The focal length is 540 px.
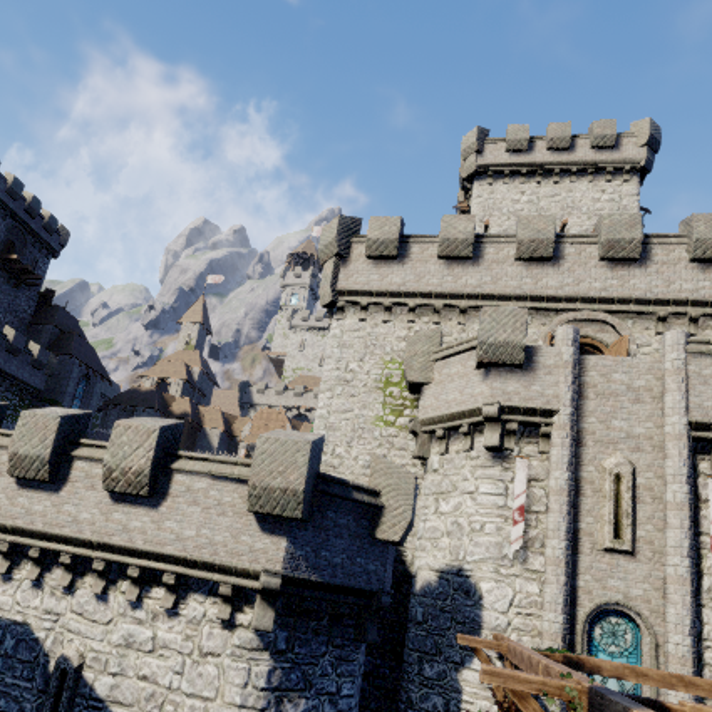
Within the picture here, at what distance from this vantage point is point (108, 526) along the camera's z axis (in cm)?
1264

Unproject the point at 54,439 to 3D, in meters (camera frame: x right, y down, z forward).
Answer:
(-8.03, 2.23, 13.32)

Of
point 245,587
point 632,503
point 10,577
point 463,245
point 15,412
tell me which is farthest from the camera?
point 15,412

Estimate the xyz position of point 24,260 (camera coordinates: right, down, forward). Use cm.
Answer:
(-3245, -923, 5077)

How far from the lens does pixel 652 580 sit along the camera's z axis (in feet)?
48.5

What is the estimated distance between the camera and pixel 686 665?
13.4m

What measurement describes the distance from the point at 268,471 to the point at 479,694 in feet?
28.7

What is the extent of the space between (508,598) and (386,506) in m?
4.75

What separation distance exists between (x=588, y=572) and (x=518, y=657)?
6145mm

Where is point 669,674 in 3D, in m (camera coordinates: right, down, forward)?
(6.38, 6.55, 10.96)

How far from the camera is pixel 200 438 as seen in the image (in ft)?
209

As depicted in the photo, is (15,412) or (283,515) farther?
(15,412)

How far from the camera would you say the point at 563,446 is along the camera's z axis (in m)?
16.1

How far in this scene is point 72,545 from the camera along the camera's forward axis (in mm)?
12655

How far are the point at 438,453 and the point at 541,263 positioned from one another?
30.5 ft

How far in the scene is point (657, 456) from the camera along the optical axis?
16169 millimetres

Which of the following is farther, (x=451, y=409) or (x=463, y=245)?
(x=463, y=245)

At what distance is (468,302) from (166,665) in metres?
17.0

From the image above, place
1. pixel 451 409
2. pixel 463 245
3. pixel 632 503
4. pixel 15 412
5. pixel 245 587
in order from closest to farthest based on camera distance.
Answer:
1. pixel 245 587
2. pixel 632 503
3. pixel 451 409
4. pixel 463 245
5. pixel 15 412

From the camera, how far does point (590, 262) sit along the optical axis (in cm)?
2252

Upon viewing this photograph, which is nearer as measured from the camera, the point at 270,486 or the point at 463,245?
the point at 270,486

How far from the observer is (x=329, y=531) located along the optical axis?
12.8 meters

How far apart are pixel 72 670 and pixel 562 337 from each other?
1661cm
